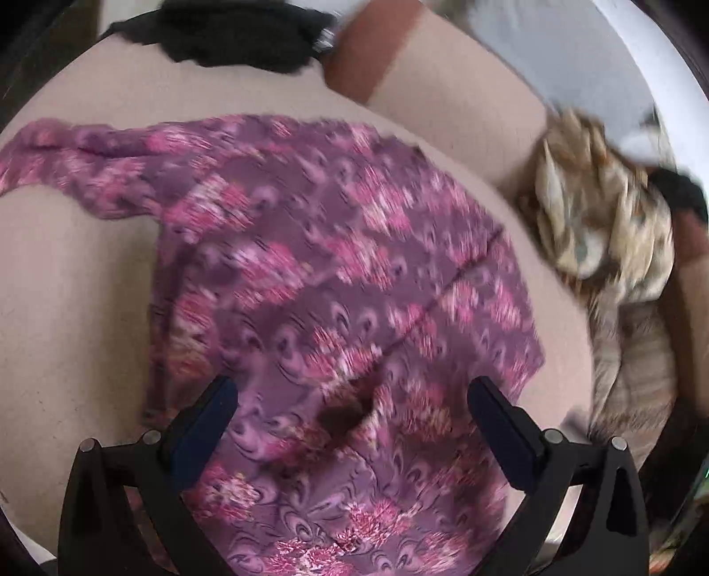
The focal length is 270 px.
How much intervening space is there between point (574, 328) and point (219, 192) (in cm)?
66.2

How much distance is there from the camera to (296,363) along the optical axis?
0.607 feet

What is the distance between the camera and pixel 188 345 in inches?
5.23

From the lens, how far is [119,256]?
0.154 metres

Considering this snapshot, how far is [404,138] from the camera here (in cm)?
39.0

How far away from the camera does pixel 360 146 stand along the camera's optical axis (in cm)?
26.9

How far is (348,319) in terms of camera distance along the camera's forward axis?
214 mm

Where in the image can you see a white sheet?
(554,48)

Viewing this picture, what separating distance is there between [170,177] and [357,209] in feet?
0.537

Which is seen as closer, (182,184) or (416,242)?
(182,184)

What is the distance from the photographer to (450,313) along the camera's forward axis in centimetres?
26.9

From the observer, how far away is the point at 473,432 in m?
0.236

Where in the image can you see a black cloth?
(239,35)

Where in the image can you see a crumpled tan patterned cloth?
(597, 213)

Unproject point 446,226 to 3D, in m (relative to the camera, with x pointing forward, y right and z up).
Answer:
(0.301, 0.110, 0.084)

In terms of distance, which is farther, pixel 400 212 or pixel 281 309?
pixel 400 212

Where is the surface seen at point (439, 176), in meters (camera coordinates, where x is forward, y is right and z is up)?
(0.335, 0.119, 0.165)

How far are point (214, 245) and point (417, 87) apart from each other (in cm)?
41.4

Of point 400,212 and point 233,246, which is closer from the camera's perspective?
point 233,246

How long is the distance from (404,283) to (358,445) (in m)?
0.148
